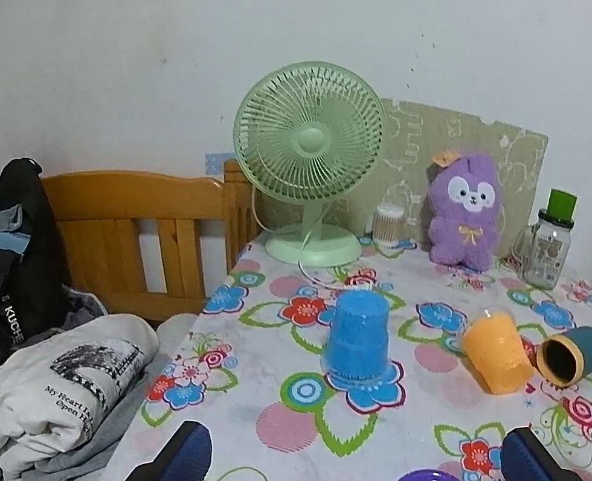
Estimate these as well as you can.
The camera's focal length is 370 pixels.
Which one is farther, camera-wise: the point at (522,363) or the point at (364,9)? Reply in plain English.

The point at (364,9) sits farther back.

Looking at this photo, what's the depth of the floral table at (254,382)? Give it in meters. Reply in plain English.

Looks like 0.361 m.

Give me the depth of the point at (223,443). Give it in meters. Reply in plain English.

0.285 m or so.

